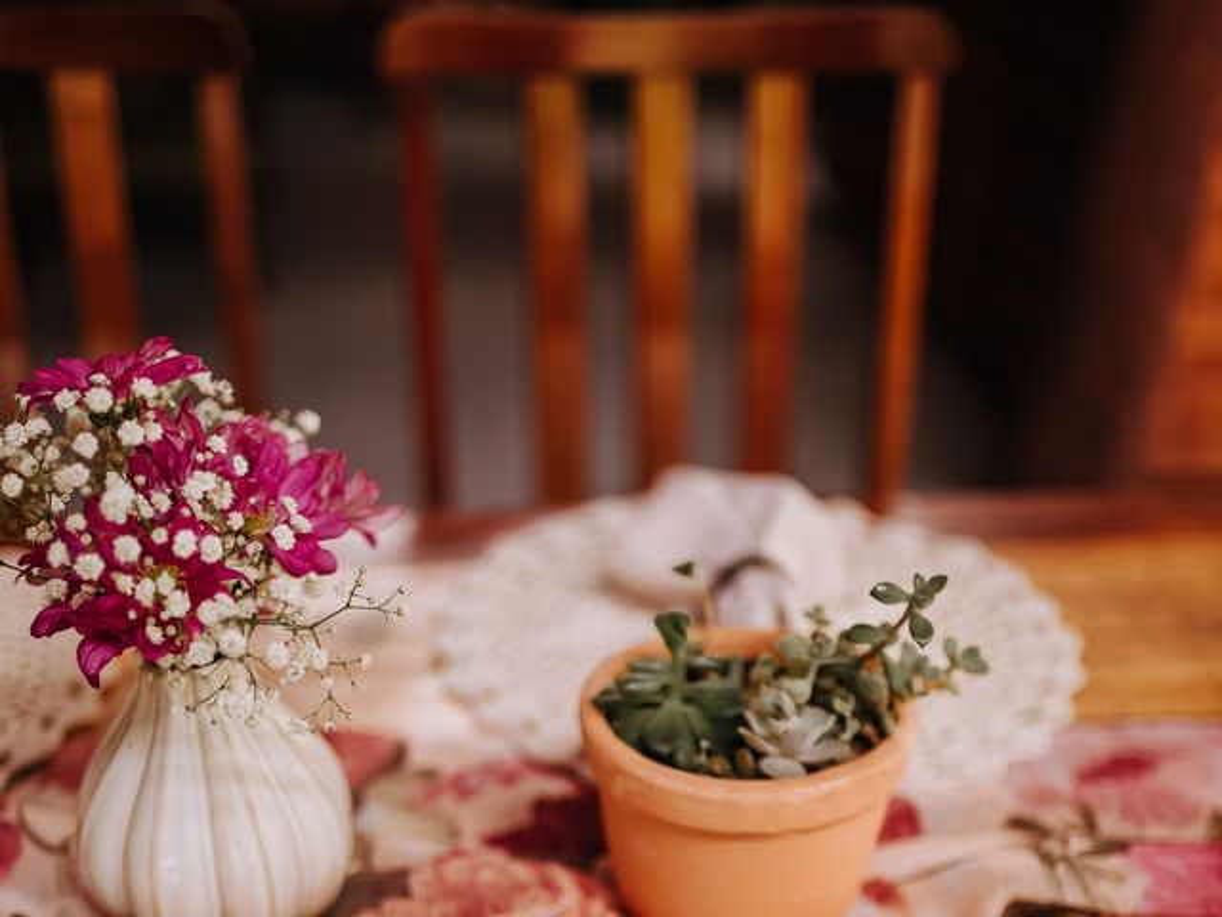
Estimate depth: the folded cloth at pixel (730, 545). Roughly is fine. 94 cm
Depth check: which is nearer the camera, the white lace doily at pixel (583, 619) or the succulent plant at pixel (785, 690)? the succulent plant
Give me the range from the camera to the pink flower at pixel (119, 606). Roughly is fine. 66 cm
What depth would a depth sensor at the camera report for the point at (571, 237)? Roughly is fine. 122 cm
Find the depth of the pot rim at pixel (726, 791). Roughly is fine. 70 cm
